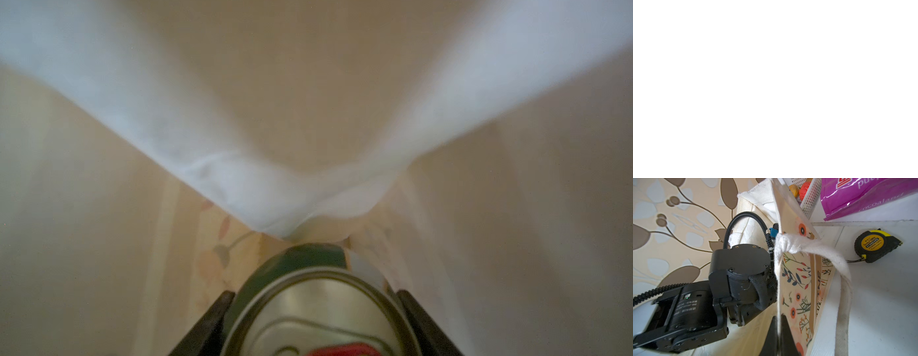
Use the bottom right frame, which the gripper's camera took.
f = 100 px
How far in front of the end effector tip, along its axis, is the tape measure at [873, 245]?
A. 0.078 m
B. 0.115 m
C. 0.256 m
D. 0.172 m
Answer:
D. 0.172 m
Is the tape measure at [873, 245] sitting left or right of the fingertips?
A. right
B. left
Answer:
A. right
